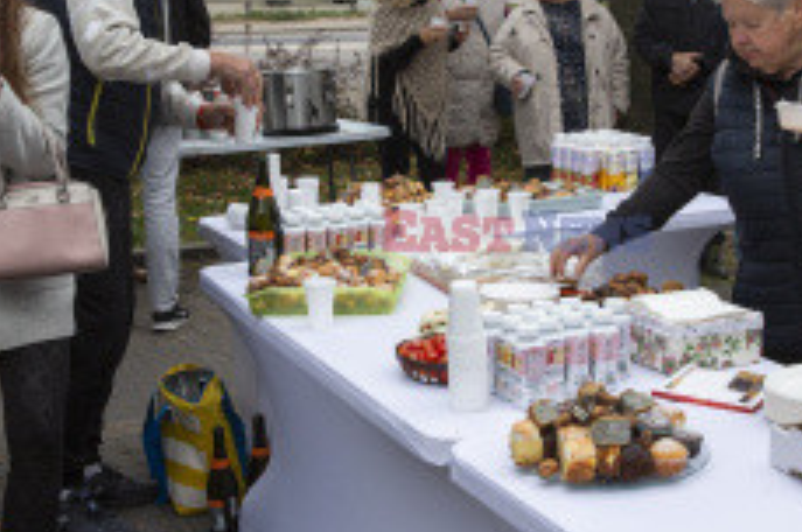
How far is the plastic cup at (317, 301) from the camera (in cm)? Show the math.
Endpoints: (319, 274), (319, 328)
True span ≈ 14.0 cm
Apparent span = 328 - 274 = 54 px
Focal length ≈ 1260 px
Distance = focal length * true span / apparent span = 1260 * 14.0 / 54 = 326.7 cm
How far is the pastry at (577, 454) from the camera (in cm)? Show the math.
Endpoints: (575, 425), (580, 484)
True span ≈ 10.2 cm
Apparent span = sqrt((580 - 575)^2 + (484 - 425)^2) = 59 px
Distance = focal length * true span / apparent span = 1260 * 10.2 / 59 = 217.8 cm
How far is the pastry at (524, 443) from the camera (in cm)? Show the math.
Endpoints: (527, 418), (527, 468)
True span ≈ 9.1 cm
Apparent span = 468 - 418 = 50 px
Distance = focal length * true span / apparent span = 1260 * 9.1 / 50 = 229.3 cm
